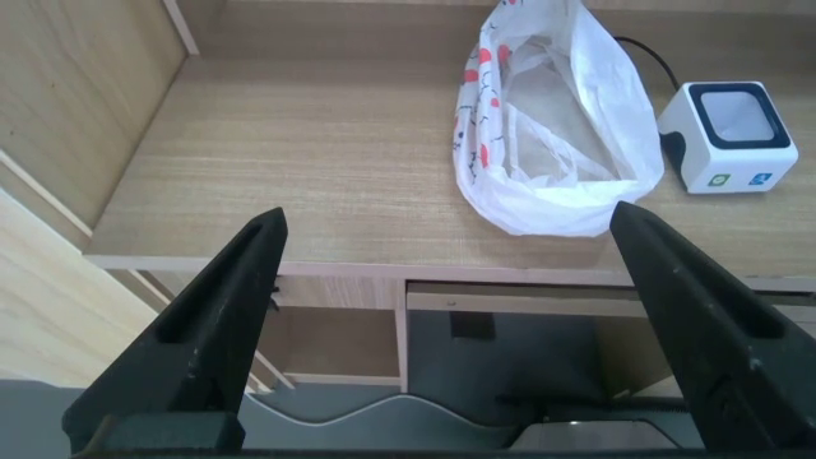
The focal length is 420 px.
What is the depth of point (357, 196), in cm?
44.4
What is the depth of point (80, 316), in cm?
57.4
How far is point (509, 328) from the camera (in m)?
1.105
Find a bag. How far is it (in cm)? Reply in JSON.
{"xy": [553, 128], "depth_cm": 50.1}
